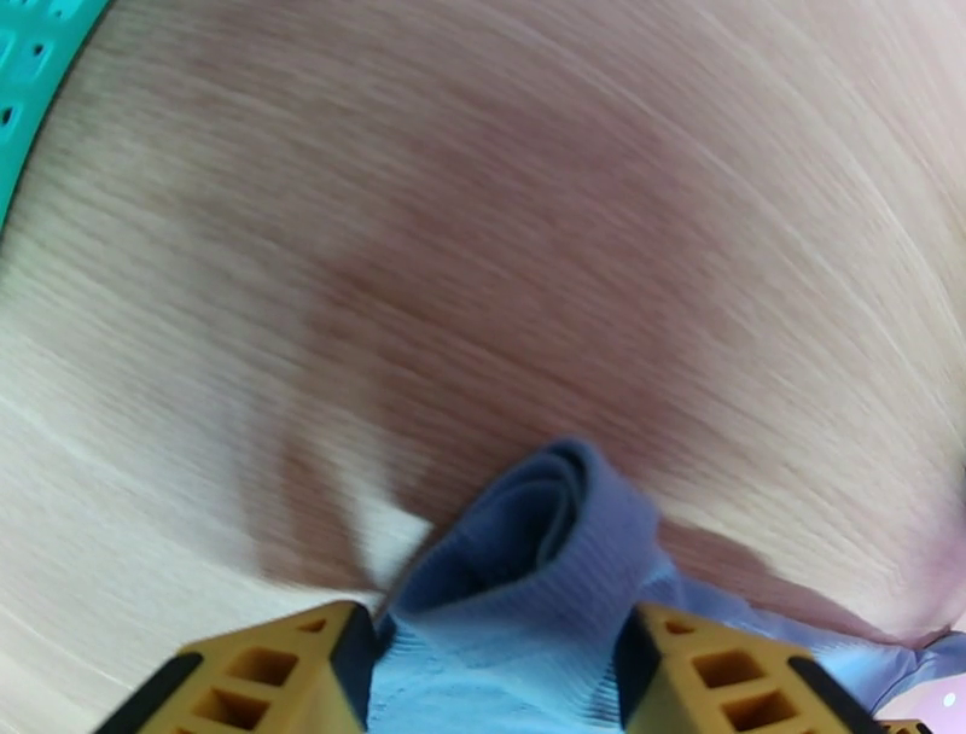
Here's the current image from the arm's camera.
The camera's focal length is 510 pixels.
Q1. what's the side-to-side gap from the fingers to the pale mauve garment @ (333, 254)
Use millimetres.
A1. left: 26

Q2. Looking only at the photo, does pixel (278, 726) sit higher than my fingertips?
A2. no

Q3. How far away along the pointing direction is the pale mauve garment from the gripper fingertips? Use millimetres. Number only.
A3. 17

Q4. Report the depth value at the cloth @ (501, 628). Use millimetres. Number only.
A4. 83

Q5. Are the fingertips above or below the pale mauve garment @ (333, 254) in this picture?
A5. below

